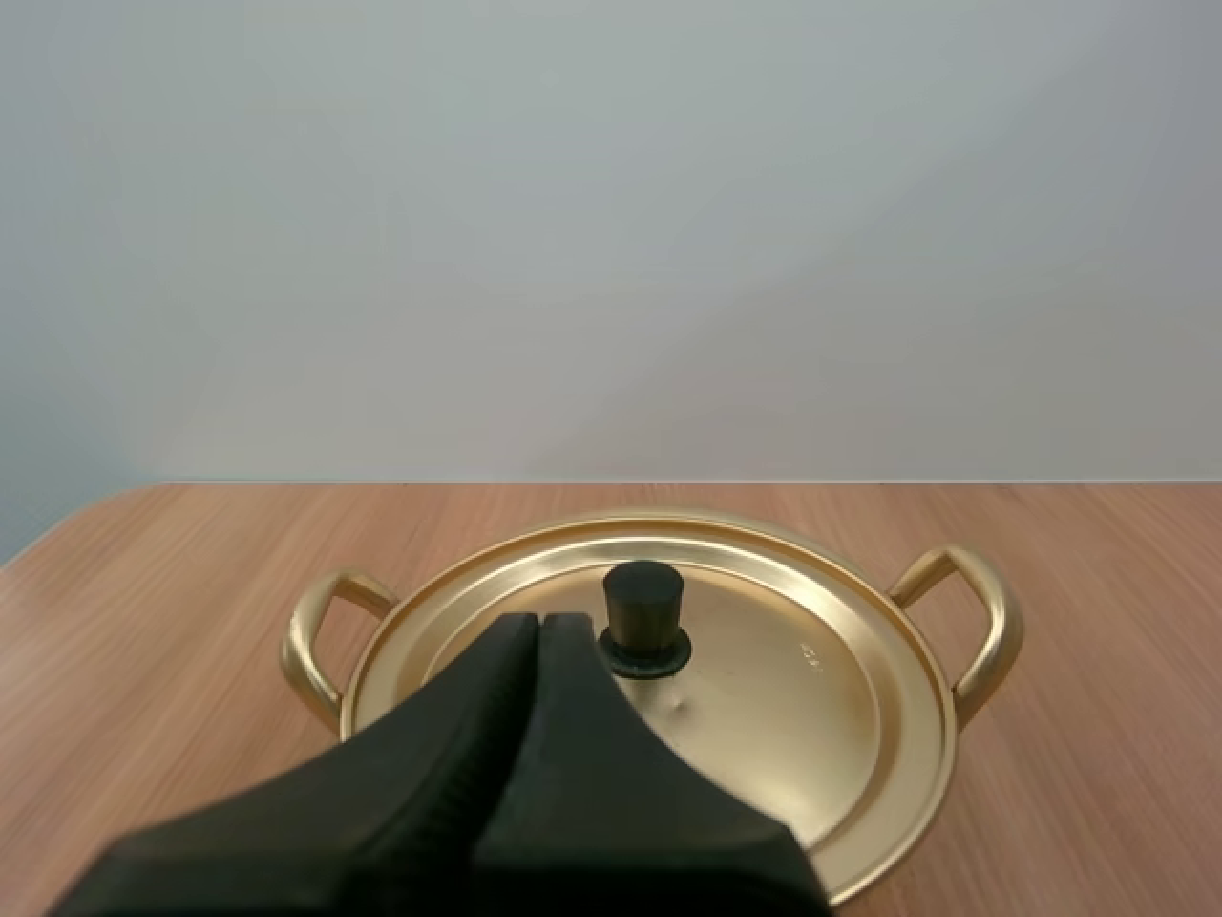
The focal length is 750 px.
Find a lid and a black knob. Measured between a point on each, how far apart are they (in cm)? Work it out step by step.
Lid: at (808, 698), depth ≈ 20.9 cm
Black knob: at (646, 644), depth ≈ 20.5 cm
Gap in the image plane ≈ 4.9 cm
Depth gap = 20.9 - 20.5 = 0.4 cm
Straight-line distance = √(gap in the image plane² + depth gap²) = √(4.9² + 0.4²) = 4.9 cm
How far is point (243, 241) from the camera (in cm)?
38.6
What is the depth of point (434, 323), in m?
0.406
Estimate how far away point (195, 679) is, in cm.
31.8
